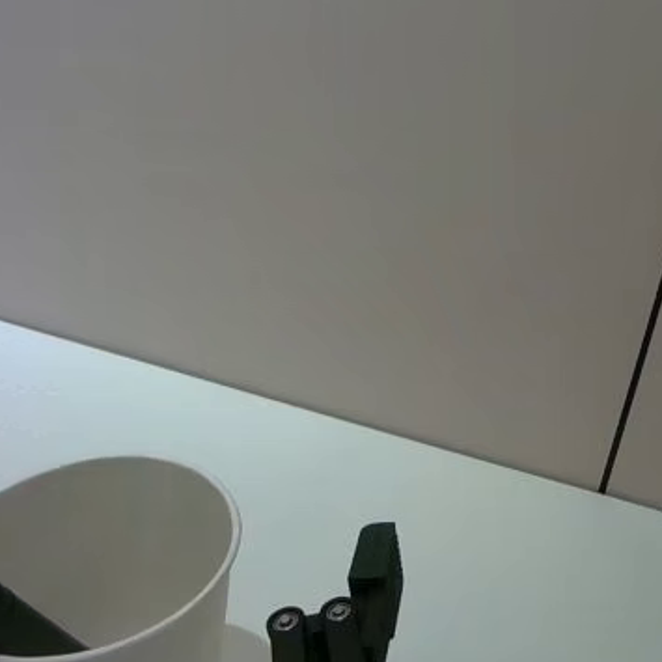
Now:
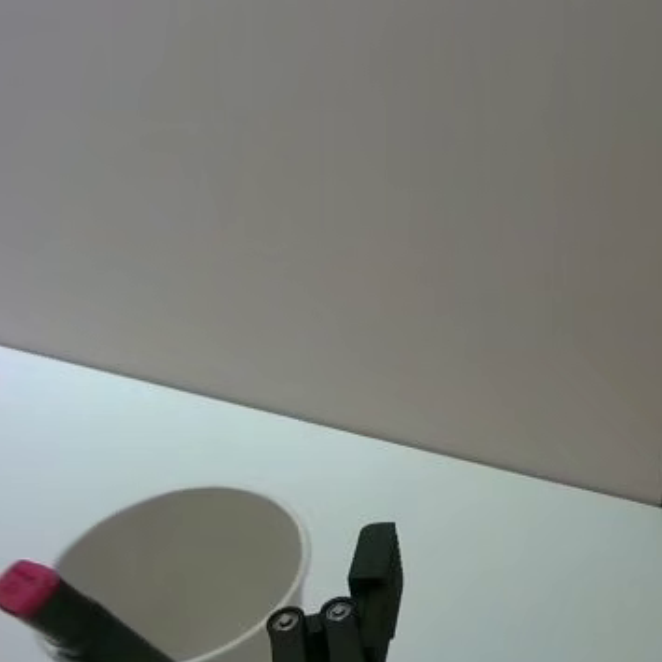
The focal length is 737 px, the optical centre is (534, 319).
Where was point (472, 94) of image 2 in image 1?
[434, 56]
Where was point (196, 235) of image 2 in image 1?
[121, 184]
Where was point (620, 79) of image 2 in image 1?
[590, 55]
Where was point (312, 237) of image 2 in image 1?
[250, 195]
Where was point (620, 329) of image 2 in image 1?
[569, 312]
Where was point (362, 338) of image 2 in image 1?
[299, 305]
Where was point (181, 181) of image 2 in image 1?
[107, 124]
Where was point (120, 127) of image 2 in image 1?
[39, 58]
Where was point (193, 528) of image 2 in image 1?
[109, 501]
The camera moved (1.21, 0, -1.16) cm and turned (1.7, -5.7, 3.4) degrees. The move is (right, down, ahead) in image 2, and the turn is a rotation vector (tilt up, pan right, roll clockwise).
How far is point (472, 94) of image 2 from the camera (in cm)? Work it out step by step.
Match in image 1: (434, 56)
Lens distortion: small
With the camera's turn undone = (434, 56) rotated by (-1.7, 5.7, -3.4) degrees = (494, 87)
Disparity in x = 494 − 472 = 22 px
Pixels from centre = 494 − 534 = -40 px
Depth = (focal length × move right − pixels from centre × move ahead) ÷ disparity = (737 × 1.21 − (-40) × (-1.16)) ÷ 22 = (891.77 − 46.4) ÷ 22 = 845.37 ÷ 22 = 38.4 cm
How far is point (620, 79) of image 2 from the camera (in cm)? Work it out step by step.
Match in image 1: (590, 55)
Lens distortion: small
With the camera's turn undone = (590, 55) rotated by (-1.7, 5.7, -3.4) degrees = (648, 72)
Disparity in x = 648 − 620 = 28 px
Pixels from centre = 648 − 534 = 114 px
Depth = (focal length × move right − pixels from centre × move ahead) ÷ disparity = (737 × 1.21 − 114 × (-1.16)) ÷ 28 = (891.77 − (-132.24)) ÷ 28 = 1024.01 ÷ 28 = 36.6 cm
